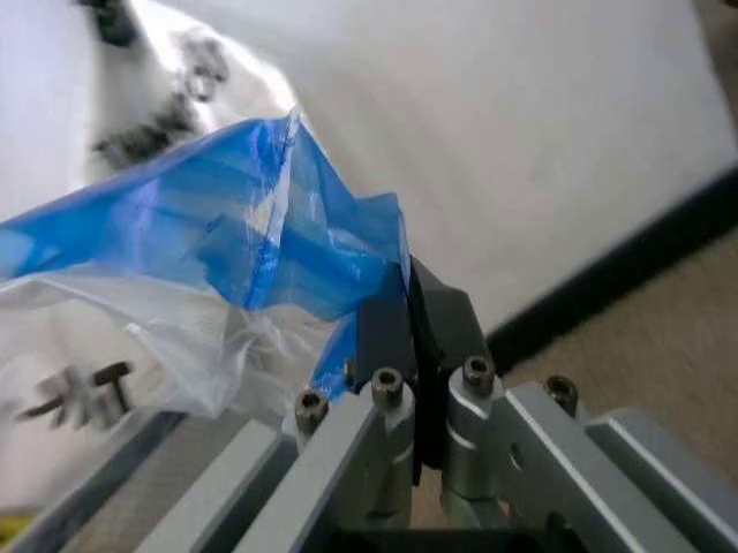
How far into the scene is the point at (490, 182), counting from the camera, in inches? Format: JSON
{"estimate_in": 16.9}

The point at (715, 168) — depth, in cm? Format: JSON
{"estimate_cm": 39.6}

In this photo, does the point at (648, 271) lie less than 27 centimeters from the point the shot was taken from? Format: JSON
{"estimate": false}

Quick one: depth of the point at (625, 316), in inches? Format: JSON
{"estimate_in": 16.2}

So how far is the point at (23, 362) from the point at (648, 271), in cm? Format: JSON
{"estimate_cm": 89.5}

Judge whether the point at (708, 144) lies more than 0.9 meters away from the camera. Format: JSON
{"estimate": false}

